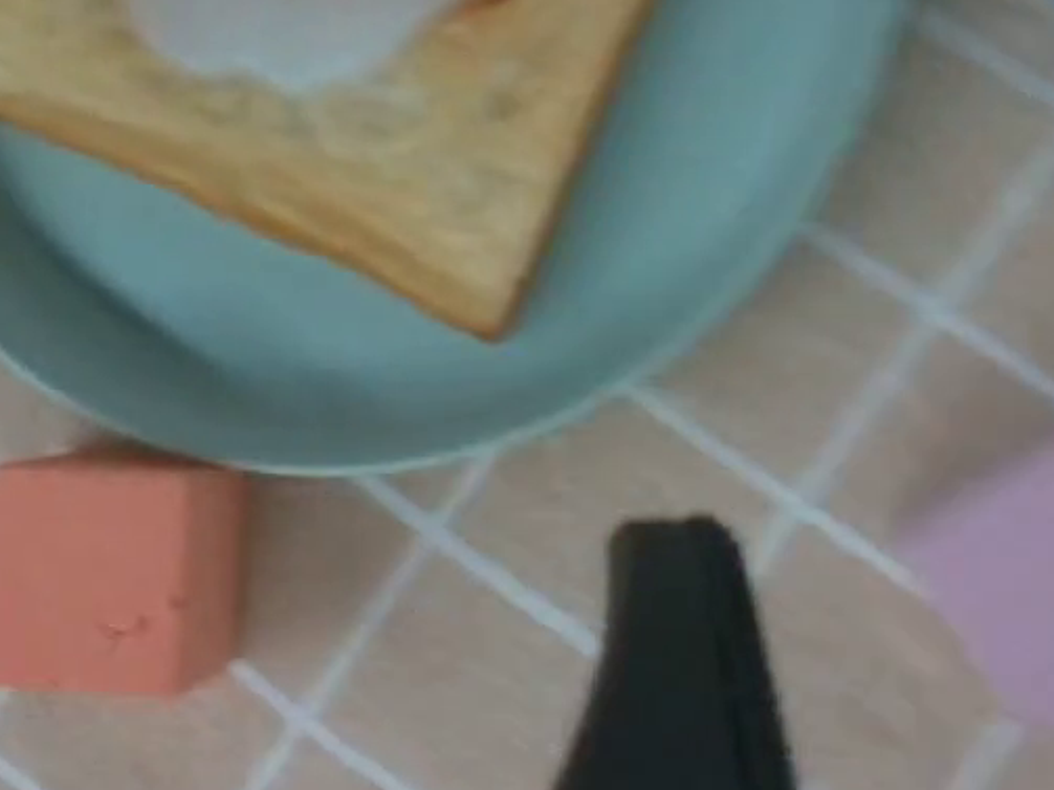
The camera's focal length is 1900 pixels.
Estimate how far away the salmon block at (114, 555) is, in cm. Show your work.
Actual size: about 4.0 cm
Edge pixels: (106, 694), (121, 447)
Size in the image = sqrt((121 - 106)^2 + (694 - 447)^2) = 247 px
Depth = focal length * actual size / size in the image = 1900 * 4.0 / 247 = 30.8 cm
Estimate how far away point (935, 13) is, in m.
0.324
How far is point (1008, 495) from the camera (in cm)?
28.4
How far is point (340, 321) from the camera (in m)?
0.338
